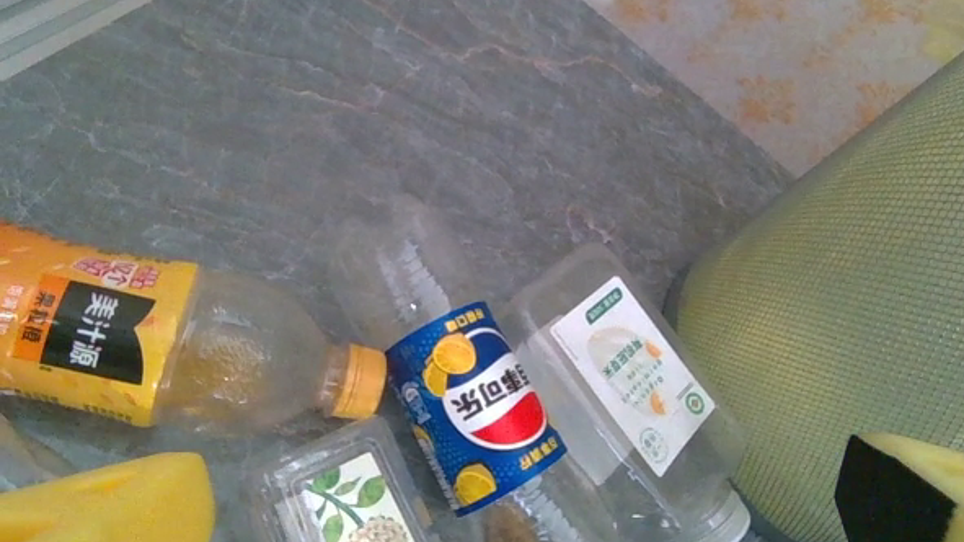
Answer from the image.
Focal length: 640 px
Should the blue-labelled bottle seen at (482, 410) be moved right in order to line up with the stationary gripper? (yes/no)
Yes
Compared to the blue-labelled bottle seen at (482, 410), is the orange-labelled bottle seen at (98, 337) more to the left or to the right in this photo?
Left
fingertips past the orange-labelled bottle seen at (98, 337) after moving the gripper 42 mm forward? (yes/no)
No
